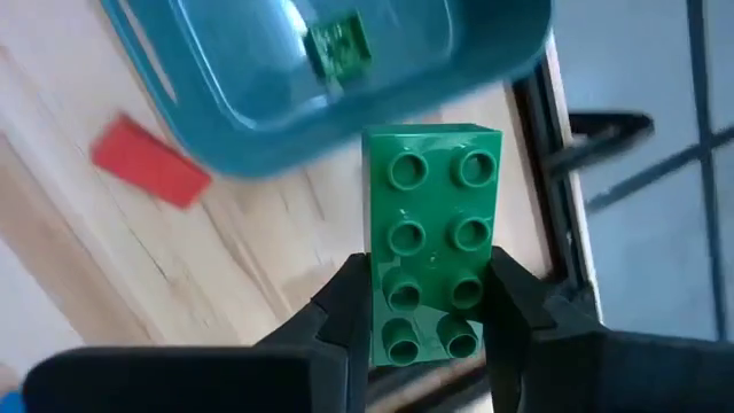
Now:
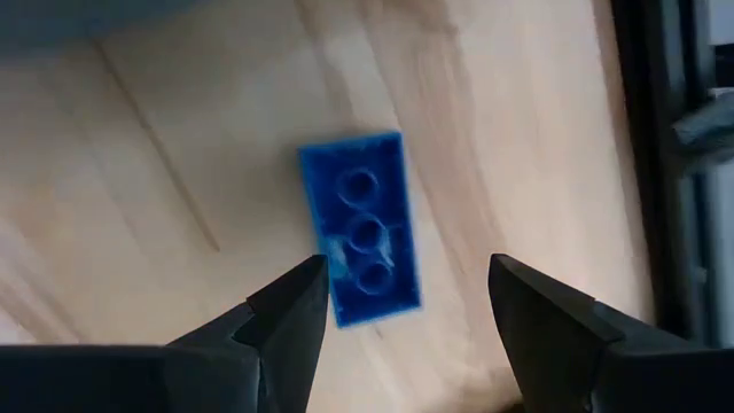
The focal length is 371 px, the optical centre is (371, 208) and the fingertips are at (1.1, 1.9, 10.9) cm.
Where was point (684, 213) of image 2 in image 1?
[556, 201]
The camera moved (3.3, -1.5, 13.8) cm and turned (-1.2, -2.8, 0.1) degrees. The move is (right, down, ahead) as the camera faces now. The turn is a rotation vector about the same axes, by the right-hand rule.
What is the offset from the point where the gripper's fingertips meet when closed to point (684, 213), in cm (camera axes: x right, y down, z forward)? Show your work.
Same point in image 1: (556, 201)
Lens distortion: small
Corrected for the turn = (556, 201) rotated by (1.2, 2.8, -0.1) degrees = (579, 193)
Parallax in x = 579 - 684 = -105 px
Pixels from centre = 579 - 371 = 208 px
Depth = (focal length · move right - pixels from centre · move ahead) / parallax = (371 · 3.3 - 208 · 13.8) / (-105) = (1224.3 - 2870.4) / (-105) = -1646.1 / (-105) = 15.7 cm
Right of the camera ≈ 13.4 cm
Down from the camera ≈ 0.3 cm
From the fingertips = (right, down, depth) - fingertips = (13.4, 0.3, 15.7) - (1.1, 1.9, 10.9) = (12.3, -1.6, 4.8) cm
If I closed now, would that point be between the fingertips? no
